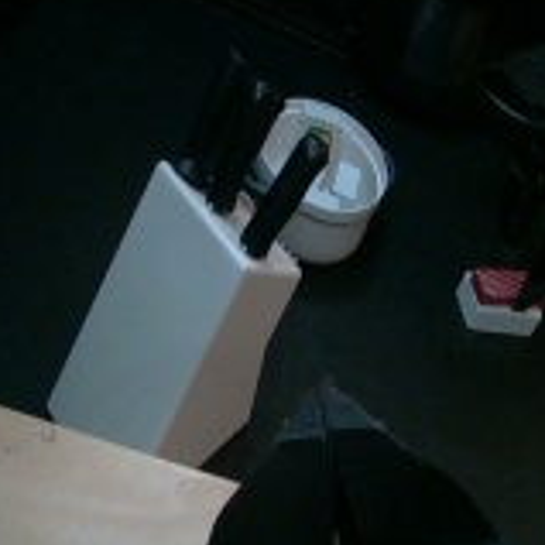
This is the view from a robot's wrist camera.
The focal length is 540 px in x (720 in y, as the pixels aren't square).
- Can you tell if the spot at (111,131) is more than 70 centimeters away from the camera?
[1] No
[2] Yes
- [1]
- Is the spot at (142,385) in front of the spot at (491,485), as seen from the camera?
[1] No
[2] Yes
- [2]
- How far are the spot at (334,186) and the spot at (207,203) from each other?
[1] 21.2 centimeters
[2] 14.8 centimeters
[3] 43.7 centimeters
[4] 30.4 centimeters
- [1]
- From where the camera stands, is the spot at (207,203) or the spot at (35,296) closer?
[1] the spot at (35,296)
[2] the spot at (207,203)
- [2]
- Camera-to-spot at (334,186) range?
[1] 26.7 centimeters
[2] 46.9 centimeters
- [2]
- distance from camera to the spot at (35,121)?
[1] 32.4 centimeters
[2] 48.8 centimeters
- [2]
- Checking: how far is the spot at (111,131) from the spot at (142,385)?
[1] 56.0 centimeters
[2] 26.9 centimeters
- [2]
